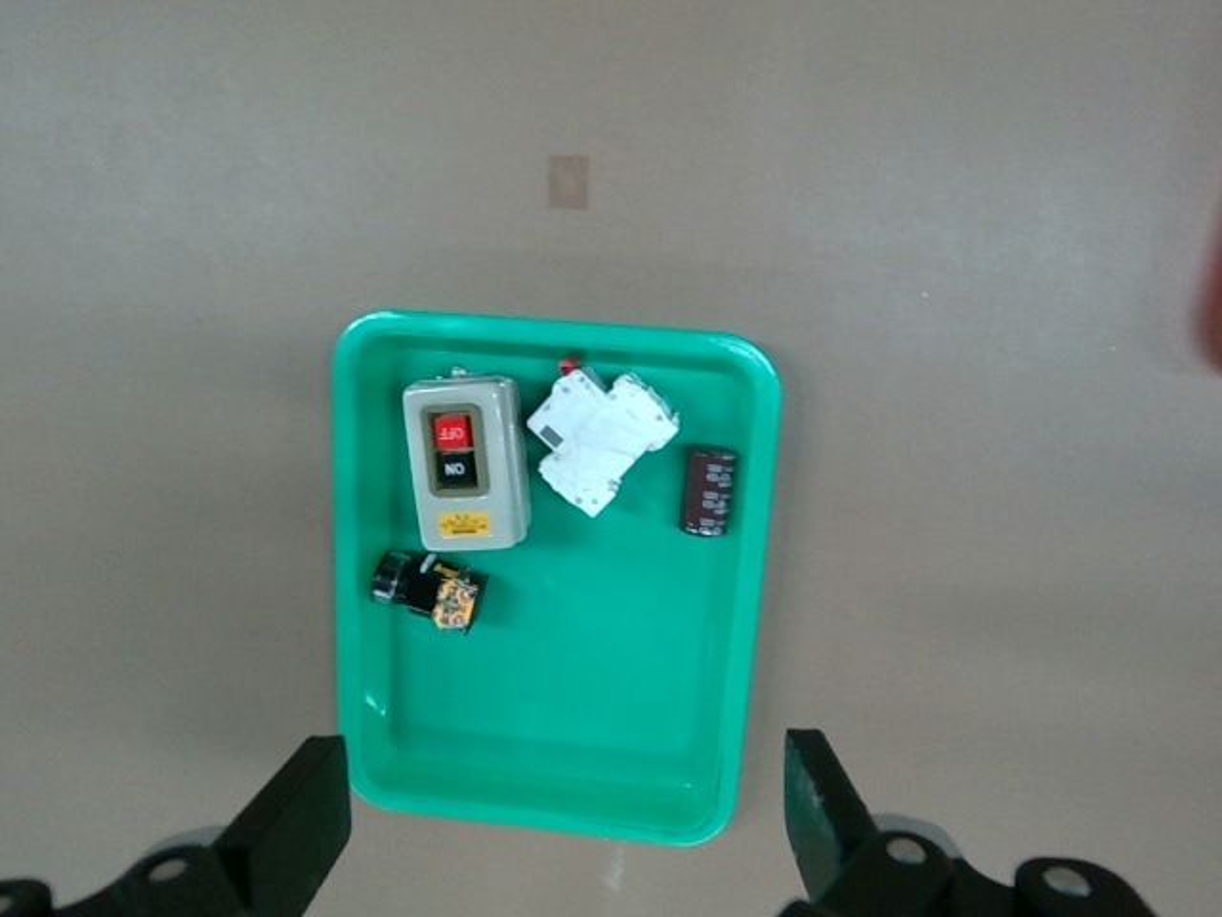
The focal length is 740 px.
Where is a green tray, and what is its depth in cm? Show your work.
Location: (587, 707)
Endpoints: (526, 824), (561, 322)
Size in the image = √((561 − 526)² + (824 − 322)²) = 503 px
Physical size ≈ 32.7 cm
Distance from the camera = focal length × physical size ÷ size in the image = 740 × 32.7 ÷ 503 = 48.1 cm
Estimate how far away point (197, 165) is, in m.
0.446
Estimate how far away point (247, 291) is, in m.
0.460
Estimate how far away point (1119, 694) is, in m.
0.461
